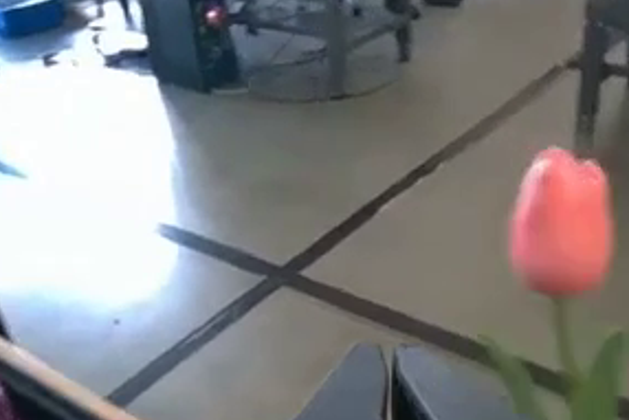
Find the distance between the pink tulip @ (559, 231) and the camera. Use m. about 0.225 meters
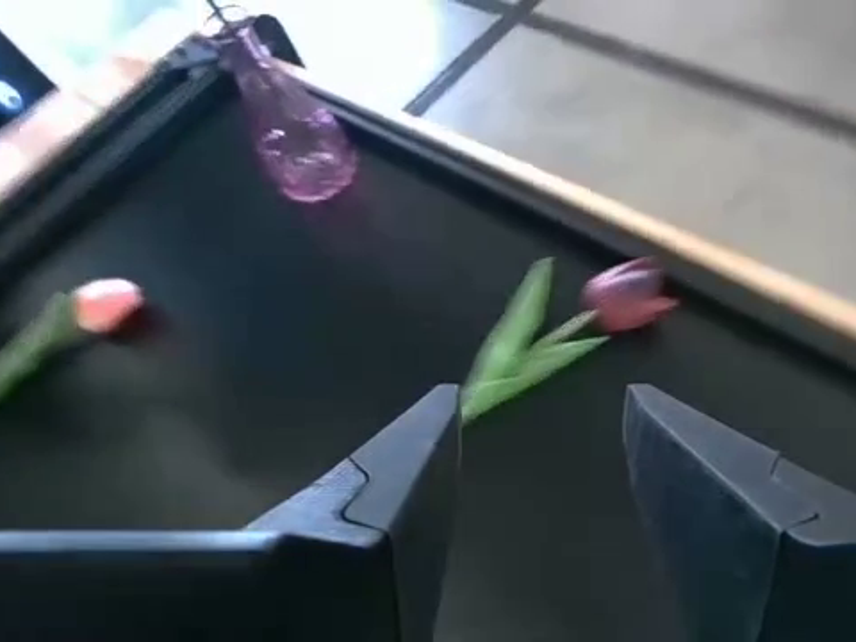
Find the distance between the purple vase and the camera. Use m. about 0.444 meters
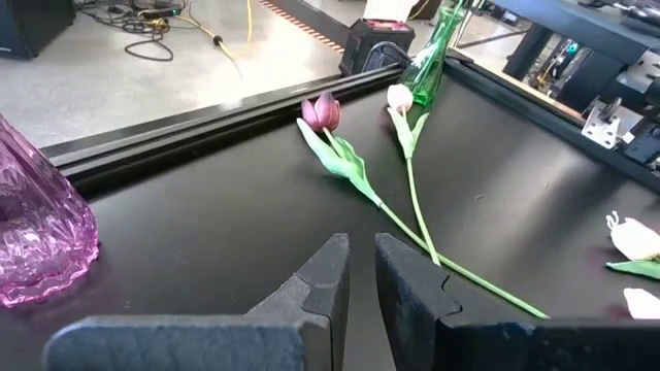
Find the distance between the leaf @ (406, 140) and the camera. Use m. about 0.398 meters
